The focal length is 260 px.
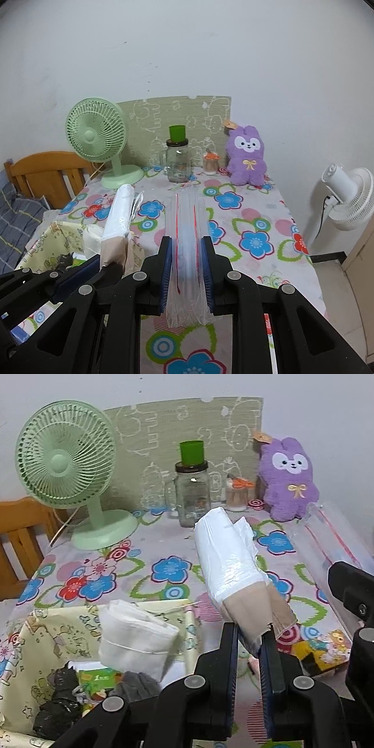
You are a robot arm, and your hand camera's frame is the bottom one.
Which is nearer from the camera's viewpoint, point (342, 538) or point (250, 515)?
point (342, 538)

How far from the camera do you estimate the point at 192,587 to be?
0.426 meters

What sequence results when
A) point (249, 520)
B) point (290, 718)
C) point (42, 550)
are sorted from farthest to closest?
point (42, 550), point (249, 520), point (290, 718)

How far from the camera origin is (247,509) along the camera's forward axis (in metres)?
0.646

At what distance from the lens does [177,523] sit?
0.626m

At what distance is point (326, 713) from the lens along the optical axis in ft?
0.180

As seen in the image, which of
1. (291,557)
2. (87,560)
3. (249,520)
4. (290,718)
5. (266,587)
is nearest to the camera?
(290,718)

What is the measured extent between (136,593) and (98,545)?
0.200 meters

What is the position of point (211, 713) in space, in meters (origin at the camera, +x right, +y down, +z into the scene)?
(0.005, 0.046, 0.070)

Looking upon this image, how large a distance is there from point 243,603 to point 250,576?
0.016 m

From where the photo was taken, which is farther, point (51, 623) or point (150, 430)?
point (150, 430)

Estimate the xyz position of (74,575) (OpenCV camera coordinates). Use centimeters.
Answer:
(-22.7, 2.7, 49.7)

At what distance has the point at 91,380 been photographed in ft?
1.700

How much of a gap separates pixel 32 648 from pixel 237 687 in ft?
0.779

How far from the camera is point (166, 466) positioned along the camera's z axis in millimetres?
657

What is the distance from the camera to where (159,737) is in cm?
5.6

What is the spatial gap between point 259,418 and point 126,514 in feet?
1.357

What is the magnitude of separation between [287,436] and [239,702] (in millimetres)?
633

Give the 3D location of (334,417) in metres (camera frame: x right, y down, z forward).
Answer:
(0.384, -0.402, 0.561)

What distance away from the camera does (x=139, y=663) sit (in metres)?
0.255

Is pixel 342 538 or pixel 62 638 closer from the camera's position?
pixel 342 538

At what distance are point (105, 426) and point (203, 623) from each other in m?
0.374

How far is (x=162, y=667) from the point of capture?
0.265 m
